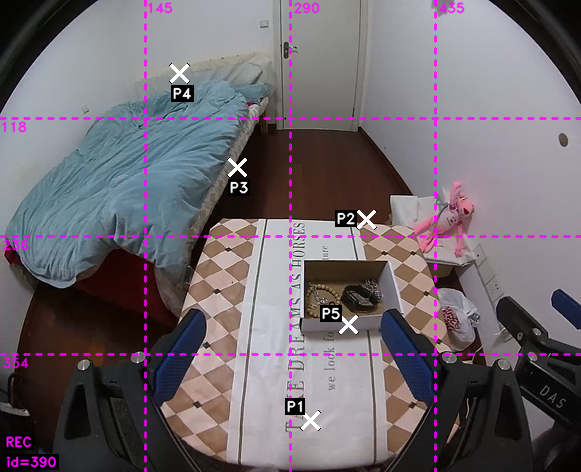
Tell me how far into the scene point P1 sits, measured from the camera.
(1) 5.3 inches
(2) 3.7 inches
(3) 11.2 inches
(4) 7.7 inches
(3)

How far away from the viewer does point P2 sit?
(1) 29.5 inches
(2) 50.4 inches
(2)

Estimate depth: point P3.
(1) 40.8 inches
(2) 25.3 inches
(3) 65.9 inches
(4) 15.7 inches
(3)

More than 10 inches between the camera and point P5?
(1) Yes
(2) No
(1)

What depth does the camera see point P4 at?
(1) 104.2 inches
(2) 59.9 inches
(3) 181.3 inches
(2)

